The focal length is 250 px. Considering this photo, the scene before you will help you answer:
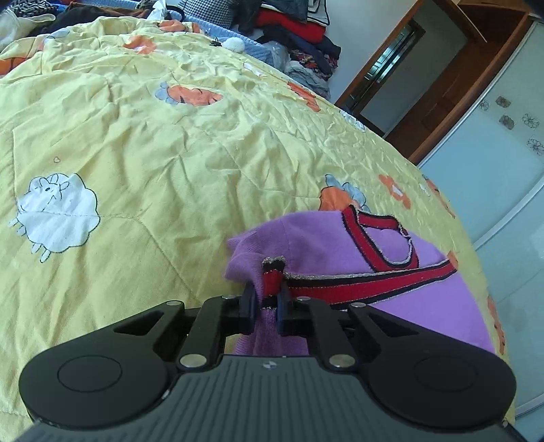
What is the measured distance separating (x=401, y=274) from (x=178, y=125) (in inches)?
12.13

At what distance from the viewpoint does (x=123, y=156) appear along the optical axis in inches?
7.14

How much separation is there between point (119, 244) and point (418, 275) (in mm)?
344

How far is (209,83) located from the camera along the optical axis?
339mm

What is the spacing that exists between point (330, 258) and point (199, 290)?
126mm

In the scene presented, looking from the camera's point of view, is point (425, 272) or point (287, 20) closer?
point (425, 272)

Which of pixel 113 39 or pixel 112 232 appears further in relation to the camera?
pixel 113 39

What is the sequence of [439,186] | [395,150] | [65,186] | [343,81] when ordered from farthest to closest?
[343,81] > [439,186] > [395,150] > [65,186]

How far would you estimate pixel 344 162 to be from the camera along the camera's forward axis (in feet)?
1.38

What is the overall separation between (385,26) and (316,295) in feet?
8.52

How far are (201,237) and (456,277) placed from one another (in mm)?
446

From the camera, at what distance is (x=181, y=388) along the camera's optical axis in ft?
0.16

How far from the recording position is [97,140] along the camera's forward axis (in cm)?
17.3

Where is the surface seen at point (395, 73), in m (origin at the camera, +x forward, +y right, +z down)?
(3.014, 1.943, -2.377)

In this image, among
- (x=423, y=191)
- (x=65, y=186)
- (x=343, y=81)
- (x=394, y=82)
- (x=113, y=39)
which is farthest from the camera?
(x=394, y=82)

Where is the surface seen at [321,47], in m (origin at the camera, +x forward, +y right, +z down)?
(1.624, 0.416, -1.449)

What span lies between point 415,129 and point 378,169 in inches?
85.99

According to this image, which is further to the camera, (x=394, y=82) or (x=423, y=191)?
(x=394, y=82)

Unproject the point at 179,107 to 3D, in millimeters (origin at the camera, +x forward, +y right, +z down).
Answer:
(262, -105, -142)

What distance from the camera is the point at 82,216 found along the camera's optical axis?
5.36 inches

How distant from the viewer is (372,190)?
1.345 feet

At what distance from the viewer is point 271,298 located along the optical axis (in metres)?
0.13

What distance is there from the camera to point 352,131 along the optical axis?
1.984 ft
